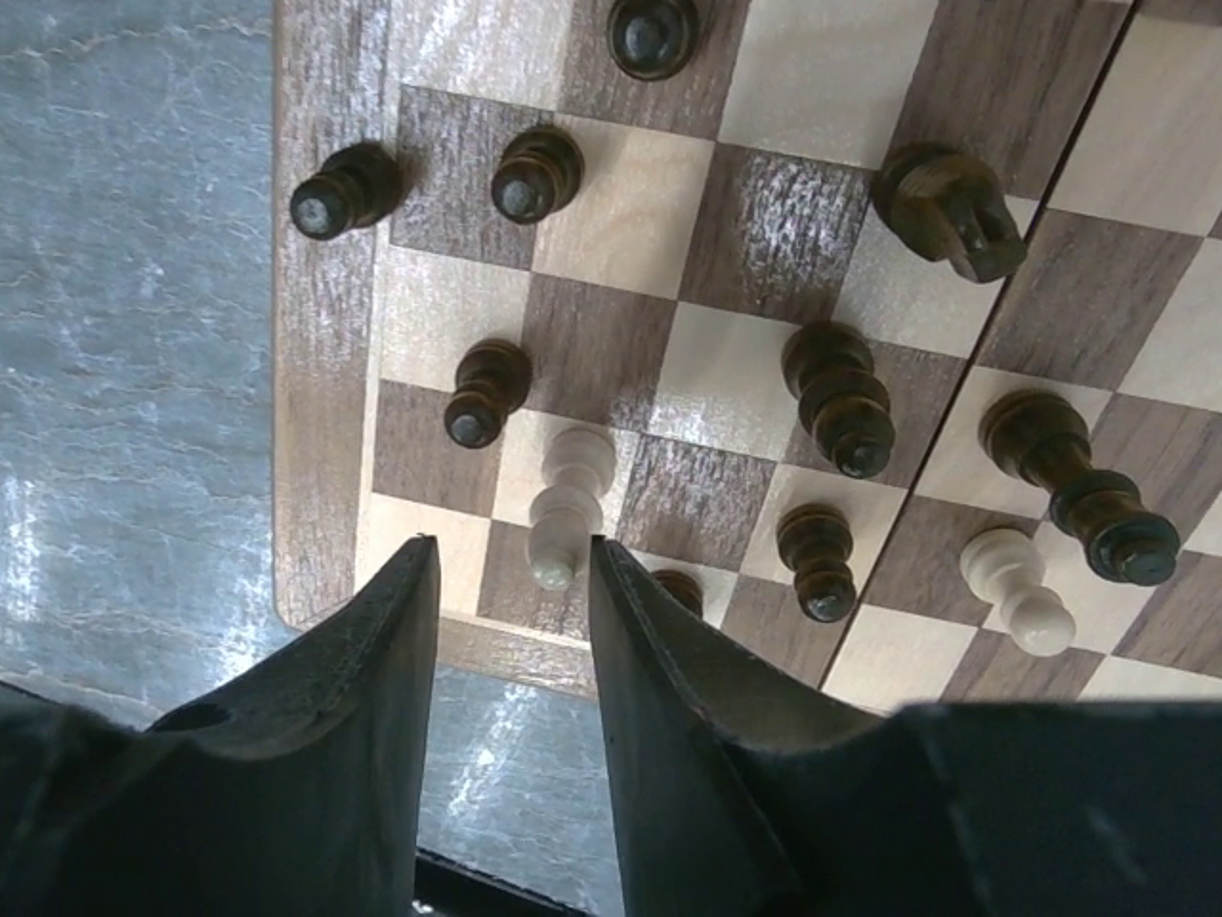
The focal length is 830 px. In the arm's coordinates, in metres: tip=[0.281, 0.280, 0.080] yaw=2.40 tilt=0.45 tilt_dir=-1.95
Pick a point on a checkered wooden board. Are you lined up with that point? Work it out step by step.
Checkered wooden board: at (1148, 115)
Spot straight below the gripper: (529, 501)
Offset right in the image ≈ 0.102 m
Offset up in the image ≈ 0.073 m
Image right, in the arm's axes = (cos(yaw), sin(yaw)) = (cos(2.40), sin(2.40)) = (-0.737, 0.675)
Image up, in the arm's axes = (-sin(yaw), cos(yaw)) = (-0.675, -0.737)
Move = offset right × image right + offset up × image up = 0.102 × (-0.737, 0.675) + 0.073 × (-0.675, -0.737) = (-0.124, 0.015) m
New position = tip + move = (0.281, 0.280) + (-0.124, 0.015) = (0.157, 0.295) m
Length of the move = √((-0.124)² + 0.015²) = 0.125 m
Lined up (within 0.02 m)? 0.125 ≥ 0.02, so no
